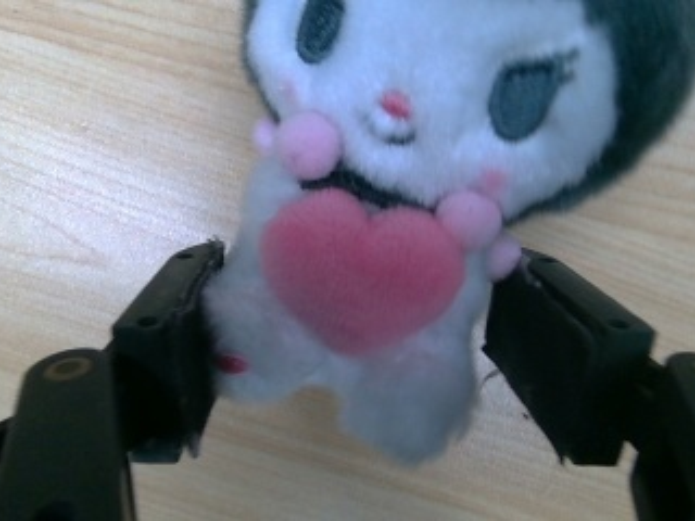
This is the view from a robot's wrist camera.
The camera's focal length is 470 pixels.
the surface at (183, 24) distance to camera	10.7 cm
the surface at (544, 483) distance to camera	13.8 cm
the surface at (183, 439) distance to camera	7.2 cm
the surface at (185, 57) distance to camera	10.9 cm
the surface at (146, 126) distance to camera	11.3 cm
